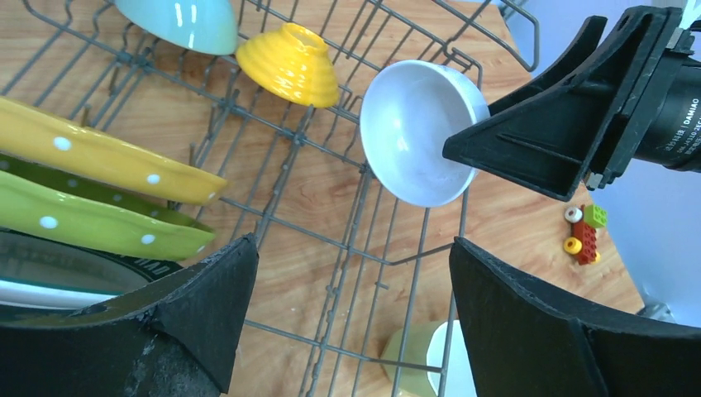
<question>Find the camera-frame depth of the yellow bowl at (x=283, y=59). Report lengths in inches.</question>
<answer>~14.6 in</answer>
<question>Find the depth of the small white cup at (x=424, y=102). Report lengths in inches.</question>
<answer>~11.7 in</answer>
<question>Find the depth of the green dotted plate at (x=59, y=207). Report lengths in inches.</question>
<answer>~6.7 in</answer>
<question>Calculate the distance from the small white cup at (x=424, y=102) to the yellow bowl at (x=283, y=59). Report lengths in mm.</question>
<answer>~165 mm</answer>
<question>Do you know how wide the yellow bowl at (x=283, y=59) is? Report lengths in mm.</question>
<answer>~106 mm</answer>
